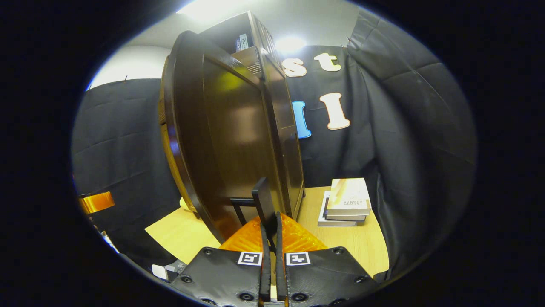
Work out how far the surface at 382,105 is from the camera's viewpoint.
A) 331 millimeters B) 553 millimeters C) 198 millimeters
B) 553 millimeters
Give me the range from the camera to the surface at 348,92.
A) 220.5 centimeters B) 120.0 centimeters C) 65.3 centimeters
C) 65.3 centimeters
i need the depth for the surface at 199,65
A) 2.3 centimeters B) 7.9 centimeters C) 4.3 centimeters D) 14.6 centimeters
B) 7.9 centimeters
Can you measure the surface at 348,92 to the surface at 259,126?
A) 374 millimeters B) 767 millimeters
B) 767 millimeters
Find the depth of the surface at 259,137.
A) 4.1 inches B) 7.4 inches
B) 7.4 inches
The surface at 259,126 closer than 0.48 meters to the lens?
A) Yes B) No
A) Yes
